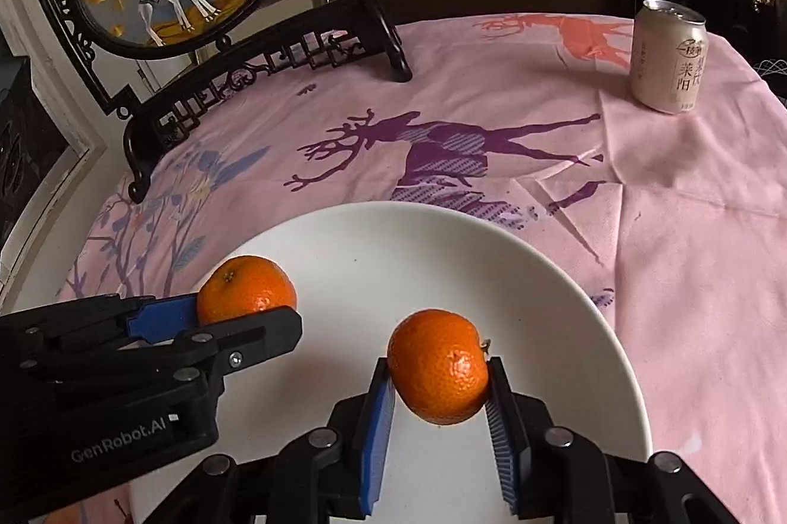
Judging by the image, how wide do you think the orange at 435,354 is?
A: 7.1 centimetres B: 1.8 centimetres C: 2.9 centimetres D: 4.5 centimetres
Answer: C
